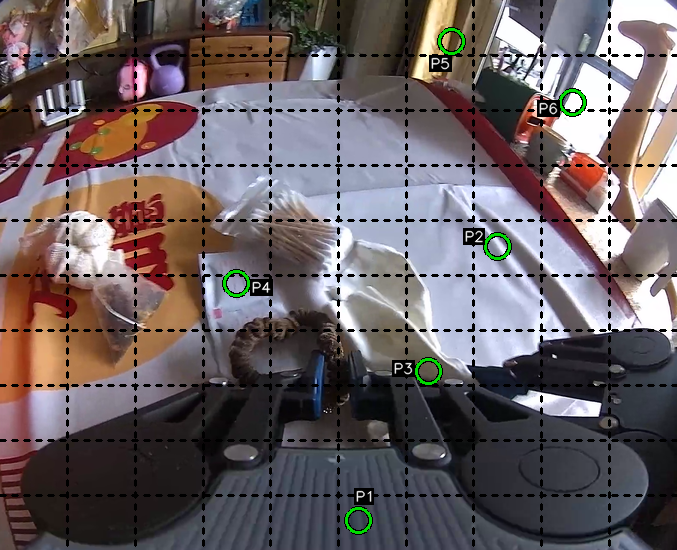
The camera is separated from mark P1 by 4.1cm.
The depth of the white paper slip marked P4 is 21.0cm.
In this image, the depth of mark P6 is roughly 204.9cm.
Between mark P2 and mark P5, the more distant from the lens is mark P5.
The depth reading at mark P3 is 16.0cm.
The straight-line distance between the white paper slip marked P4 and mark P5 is 183.4cm.
